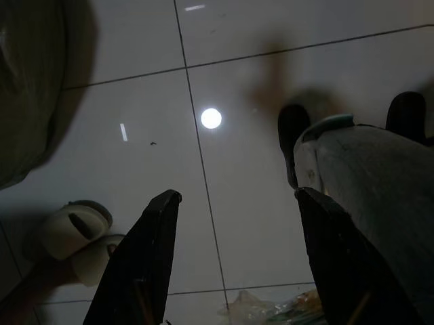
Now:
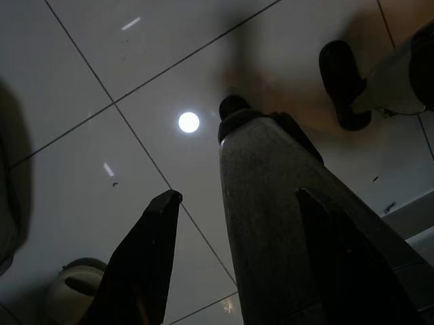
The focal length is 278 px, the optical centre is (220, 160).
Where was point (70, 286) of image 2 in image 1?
[72, 222]
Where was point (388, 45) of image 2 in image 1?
out of view
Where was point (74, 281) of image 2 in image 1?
[77, 219]
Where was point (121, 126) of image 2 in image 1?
[183, 92]
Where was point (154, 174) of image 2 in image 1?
[193, 148]
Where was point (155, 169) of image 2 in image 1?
[197, 144]
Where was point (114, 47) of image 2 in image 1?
[209, 17]
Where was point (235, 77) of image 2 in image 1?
[307, 89]
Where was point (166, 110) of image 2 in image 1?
[230, 94]
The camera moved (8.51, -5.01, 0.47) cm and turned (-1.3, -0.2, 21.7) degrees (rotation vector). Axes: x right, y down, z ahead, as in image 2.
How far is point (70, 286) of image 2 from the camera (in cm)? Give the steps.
In image 1: (72, 222)
Lens distortion: small
Without the rotation = (72, 222) rotated by (1.3, 0.2, -21.7) degrees = (106, 265)
Shift in x = 106 - 70 = 36 px
Pixels from centre = 106 - 220 = -114 px
Depth = (focal length × move right - pixels from centre × move ahead) / shift = (278 × 8.51 - (-114) × 0.47) / 36 = (2365.78 - (-53.58)) / 36 = 2419.36 / 36 = 67.2 cm
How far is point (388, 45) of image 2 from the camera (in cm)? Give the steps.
In image 1: out of view, so can't triangulate
Estimated depth ≈ 56.1 cm
